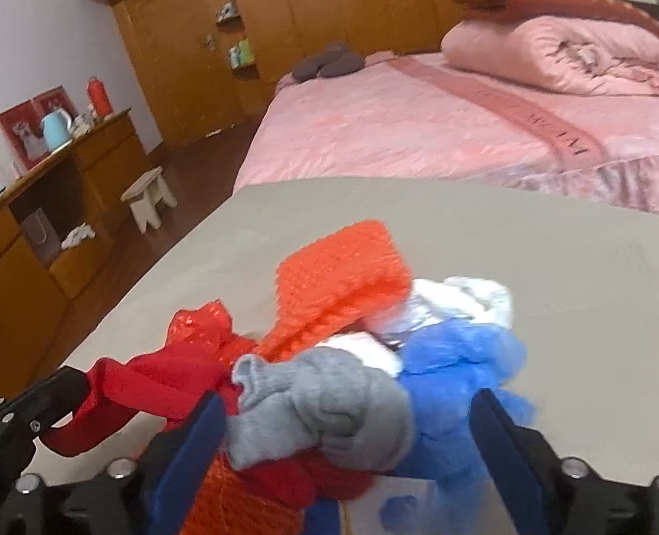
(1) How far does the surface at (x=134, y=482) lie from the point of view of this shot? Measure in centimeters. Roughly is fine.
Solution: 6 cm
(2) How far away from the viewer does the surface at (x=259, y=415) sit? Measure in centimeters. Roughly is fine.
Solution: 12 cm
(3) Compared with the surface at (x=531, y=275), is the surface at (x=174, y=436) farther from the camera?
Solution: No
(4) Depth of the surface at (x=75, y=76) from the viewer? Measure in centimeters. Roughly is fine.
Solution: 216 cm
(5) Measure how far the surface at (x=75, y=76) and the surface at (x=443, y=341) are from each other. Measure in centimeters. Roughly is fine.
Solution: 339 cm
